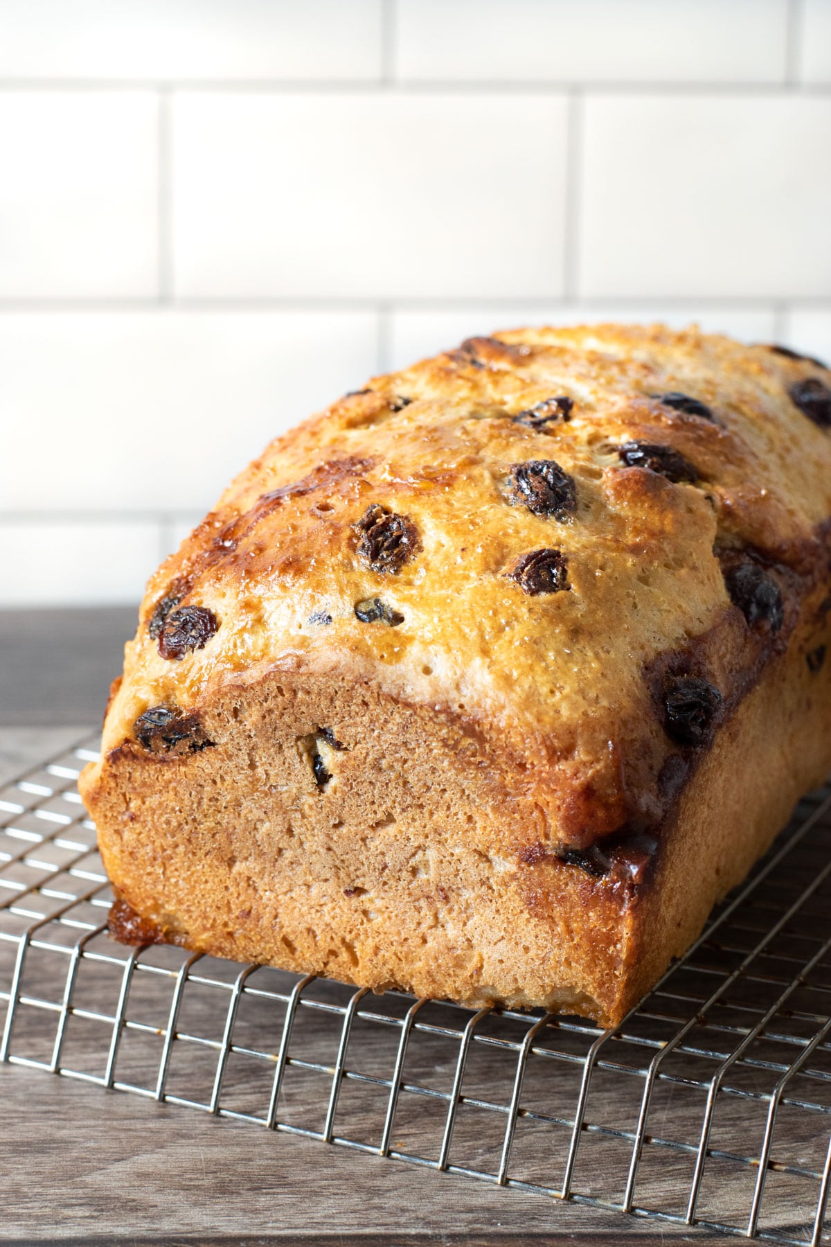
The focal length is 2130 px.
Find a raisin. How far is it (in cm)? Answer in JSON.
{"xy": [657, 461], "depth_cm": 35.7}
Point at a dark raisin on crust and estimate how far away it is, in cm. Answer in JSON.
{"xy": [171, 731], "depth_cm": 34.2}
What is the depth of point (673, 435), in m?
0.36
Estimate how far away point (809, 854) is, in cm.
39.5
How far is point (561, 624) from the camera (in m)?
0.33
